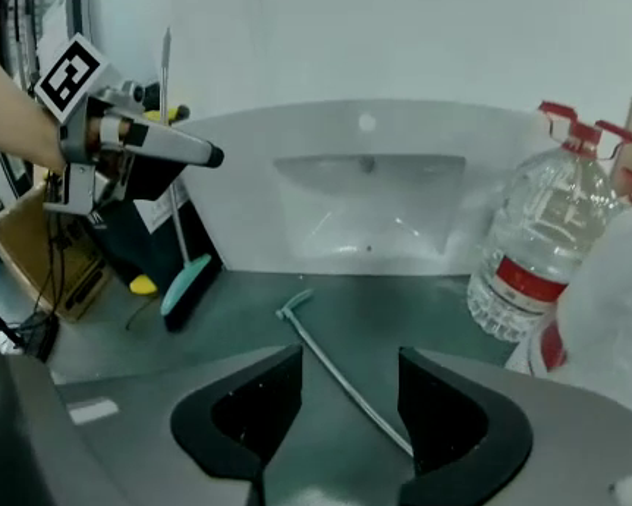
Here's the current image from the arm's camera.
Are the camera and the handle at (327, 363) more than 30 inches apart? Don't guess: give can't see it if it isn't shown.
No

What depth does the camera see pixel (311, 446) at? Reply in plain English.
The camera's distance to pixel (311, 446) comes out to 14.4 inches.

